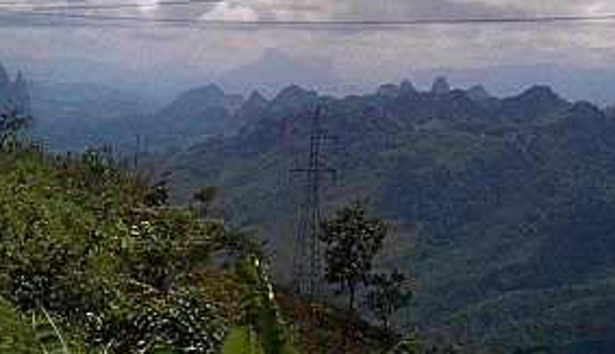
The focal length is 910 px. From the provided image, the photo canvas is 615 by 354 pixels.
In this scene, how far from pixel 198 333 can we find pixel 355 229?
22108 millimetres

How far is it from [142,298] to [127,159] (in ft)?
71.1

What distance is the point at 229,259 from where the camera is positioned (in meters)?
35.7

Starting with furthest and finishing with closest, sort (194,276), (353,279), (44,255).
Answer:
(353,279), (194,276), (44,255)

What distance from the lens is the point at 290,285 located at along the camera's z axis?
149 ft

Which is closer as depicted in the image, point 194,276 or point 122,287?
point 122,287

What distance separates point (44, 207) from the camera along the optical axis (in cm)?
2139

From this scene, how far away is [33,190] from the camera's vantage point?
24447 mm

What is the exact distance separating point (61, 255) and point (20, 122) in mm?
31257

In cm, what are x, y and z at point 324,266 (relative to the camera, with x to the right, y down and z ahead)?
(74, 368, 3820)

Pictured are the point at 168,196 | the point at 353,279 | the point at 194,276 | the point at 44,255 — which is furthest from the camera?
the point at 353,279

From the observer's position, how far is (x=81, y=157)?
32.8 metres

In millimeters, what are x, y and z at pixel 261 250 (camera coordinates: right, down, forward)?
(-1519, 2446, 30708)

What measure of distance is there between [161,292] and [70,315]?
294cm

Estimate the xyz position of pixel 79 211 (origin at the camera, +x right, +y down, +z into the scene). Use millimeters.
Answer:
(-5805, 863, 23376)

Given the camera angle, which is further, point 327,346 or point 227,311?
point 327,346

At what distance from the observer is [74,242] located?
59.1 ft

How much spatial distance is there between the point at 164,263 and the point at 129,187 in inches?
403

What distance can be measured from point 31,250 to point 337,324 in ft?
74.7

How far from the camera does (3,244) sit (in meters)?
17.1

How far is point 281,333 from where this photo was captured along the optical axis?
820 centimetres

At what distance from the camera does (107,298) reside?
52.2ft

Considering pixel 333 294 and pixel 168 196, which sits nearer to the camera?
pixel 168 196
